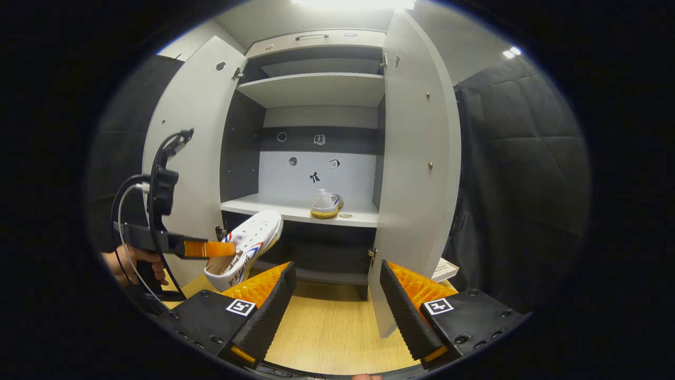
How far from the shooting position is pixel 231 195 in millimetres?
494

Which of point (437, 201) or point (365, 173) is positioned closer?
point (437, 201)

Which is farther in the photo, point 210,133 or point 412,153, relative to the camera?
point 210,133

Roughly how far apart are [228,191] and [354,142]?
20.23 inches

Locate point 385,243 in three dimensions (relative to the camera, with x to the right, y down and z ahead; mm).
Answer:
(91, 107, 305)

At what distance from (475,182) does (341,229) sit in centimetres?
85.5

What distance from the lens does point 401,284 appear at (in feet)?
0.33

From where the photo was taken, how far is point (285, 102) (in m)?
0.57

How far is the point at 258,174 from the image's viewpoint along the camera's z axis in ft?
2.21

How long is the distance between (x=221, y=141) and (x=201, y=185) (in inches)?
6.59

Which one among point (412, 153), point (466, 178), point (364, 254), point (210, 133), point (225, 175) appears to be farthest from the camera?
point (466, 178)

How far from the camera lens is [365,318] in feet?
1.18

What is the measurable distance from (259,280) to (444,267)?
690 millimetres

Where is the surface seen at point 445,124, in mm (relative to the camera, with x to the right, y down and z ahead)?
(102, -75, 124)

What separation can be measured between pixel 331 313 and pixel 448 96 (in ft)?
1.94

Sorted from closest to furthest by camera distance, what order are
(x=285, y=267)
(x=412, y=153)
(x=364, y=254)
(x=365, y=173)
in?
(x=285, y=267) < (x=412, y=153) < (x=364, y=254) < (x=365, y=173)

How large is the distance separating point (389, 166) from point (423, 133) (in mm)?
160

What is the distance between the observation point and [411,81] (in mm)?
184

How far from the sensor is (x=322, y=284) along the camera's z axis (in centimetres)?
52.2

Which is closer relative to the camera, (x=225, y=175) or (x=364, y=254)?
(x=225, y=175)

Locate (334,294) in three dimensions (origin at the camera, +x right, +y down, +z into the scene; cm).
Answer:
(-1.4, 38.2, 47.1)

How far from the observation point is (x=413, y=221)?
0.649ft

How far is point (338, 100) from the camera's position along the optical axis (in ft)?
1.84
